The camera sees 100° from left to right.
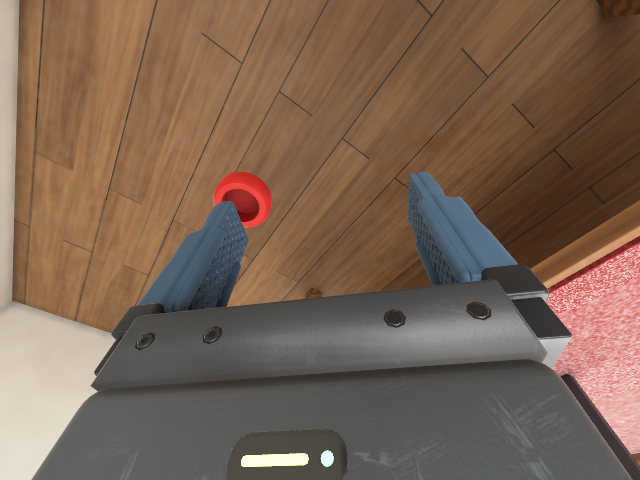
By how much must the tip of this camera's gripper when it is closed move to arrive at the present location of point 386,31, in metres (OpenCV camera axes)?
(0.207, -0.636, 0.693)

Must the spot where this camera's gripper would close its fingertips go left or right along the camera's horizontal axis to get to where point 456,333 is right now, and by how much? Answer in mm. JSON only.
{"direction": "right", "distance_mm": 27}

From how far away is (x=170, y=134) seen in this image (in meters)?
1.040

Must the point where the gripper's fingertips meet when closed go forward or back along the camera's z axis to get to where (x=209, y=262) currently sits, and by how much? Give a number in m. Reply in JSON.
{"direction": "back", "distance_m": 0.041}

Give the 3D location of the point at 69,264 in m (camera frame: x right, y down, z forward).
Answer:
(-1.345, 0.132, 1.449)

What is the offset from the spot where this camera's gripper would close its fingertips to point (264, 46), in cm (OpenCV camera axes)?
(-18.0, -60.8, 71.9)

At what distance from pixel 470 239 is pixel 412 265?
1.407 metres

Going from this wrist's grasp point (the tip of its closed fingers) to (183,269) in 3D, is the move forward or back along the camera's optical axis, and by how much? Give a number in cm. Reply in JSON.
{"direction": "back", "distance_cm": 4.8}

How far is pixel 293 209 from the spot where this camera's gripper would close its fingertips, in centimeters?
109.0

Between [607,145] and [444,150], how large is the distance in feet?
2.037

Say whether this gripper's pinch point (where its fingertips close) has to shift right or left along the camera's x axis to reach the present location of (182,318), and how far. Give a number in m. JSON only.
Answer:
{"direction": "left", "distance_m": 0.037}

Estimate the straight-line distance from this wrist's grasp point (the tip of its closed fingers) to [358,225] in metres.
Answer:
1.139

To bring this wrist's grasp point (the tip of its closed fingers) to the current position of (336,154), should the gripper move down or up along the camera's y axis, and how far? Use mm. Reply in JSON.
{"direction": "up", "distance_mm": 324}

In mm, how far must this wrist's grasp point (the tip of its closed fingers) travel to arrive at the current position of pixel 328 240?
1179

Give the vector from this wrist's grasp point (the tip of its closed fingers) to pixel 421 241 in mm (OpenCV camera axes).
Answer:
(47, 18, -24)

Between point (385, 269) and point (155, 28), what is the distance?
1333 millimetres

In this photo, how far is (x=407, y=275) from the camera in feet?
4.801

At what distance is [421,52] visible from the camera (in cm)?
87.6

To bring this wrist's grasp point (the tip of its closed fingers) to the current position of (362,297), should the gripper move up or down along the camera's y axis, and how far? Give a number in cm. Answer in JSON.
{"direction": "down", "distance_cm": 3.1}

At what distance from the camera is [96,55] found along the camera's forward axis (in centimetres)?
89.2
